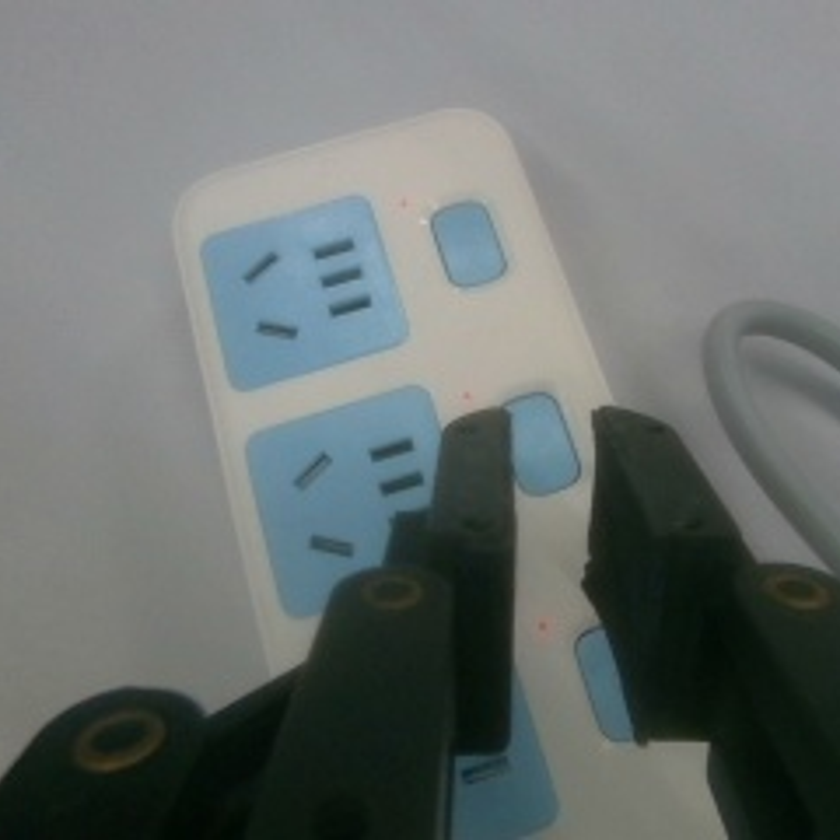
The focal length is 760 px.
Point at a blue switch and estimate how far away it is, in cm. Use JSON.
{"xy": [467, 243], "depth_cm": 14.7}
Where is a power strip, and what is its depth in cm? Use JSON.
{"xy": [379, 302], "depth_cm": 14.3}
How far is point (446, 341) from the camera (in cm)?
14.1
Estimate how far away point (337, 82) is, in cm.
19.2
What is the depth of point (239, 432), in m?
0.136
